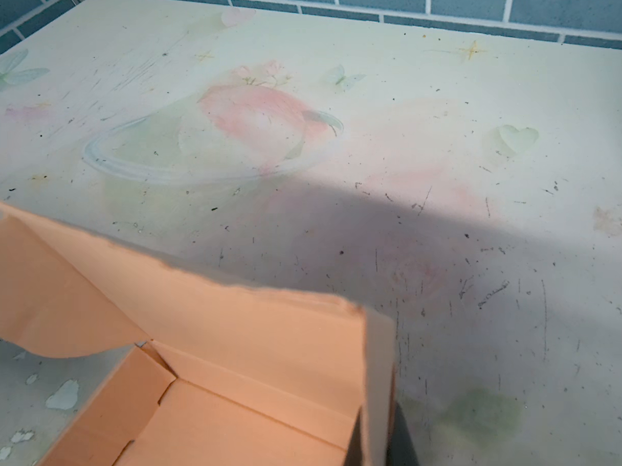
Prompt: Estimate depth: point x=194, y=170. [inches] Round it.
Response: 14 inches

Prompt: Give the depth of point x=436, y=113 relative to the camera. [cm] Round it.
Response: 32 centimeters

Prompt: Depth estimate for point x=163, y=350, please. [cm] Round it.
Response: 22 centimeters

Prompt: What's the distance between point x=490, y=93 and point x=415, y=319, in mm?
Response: 236 millimeters

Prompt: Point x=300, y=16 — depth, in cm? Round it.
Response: 48 centimeters

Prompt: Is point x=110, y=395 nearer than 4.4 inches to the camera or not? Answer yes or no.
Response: no

